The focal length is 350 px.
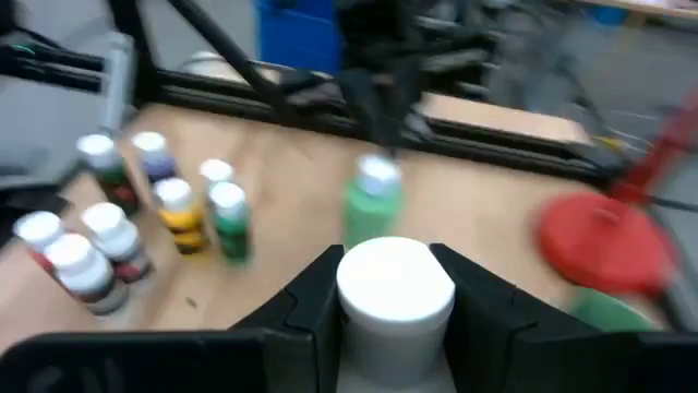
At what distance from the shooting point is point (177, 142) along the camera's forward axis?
21.09 inches

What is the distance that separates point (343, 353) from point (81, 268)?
0.28 metres

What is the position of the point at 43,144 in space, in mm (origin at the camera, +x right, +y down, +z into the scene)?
(-443, -79, 503)

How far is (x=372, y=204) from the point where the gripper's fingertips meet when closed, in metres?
0.18

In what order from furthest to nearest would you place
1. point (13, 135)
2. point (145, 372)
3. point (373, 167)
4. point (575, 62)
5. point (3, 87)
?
point (575, 62) → point (3, 87) → point (13, 135) → point (373, 167) → point (145, 372)

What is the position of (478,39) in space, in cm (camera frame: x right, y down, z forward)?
(10.1, -12.6, 27.8)

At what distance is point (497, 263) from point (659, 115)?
3.01m

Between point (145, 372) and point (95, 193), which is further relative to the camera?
point (95, 193)

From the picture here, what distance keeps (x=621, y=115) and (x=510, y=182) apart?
258.7cm

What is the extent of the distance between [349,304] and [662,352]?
0.05 meters

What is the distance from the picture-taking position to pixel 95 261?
287 mm

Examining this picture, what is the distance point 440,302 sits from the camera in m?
0.08

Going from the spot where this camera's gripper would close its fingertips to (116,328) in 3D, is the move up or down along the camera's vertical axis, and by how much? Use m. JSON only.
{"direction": "down", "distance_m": 0.104}

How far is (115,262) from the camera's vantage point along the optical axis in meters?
0.32

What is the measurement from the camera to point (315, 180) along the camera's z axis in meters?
0.51

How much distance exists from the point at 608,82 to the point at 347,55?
133.06 inches

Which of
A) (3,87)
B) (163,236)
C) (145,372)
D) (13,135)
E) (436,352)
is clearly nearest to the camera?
(145,372)

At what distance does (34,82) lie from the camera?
59.7cm

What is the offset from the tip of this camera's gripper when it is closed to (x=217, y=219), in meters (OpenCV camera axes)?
(-0.140, 0.002, 0.234)

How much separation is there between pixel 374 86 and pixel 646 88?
3.53 m

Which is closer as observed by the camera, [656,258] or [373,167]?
[373,167]

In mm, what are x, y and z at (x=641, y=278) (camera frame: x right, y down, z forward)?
(335, 91, 402)

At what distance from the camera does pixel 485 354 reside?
0.07 m

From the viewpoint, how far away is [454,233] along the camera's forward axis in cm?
47.0

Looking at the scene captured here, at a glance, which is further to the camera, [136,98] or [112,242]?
[136,98]

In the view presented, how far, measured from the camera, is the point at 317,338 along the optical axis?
2.44 inches

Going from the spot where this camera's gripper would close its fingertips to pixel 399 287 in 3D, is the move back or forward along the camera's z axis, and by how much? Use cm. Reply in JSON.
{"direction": "back", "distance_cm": 3.1}
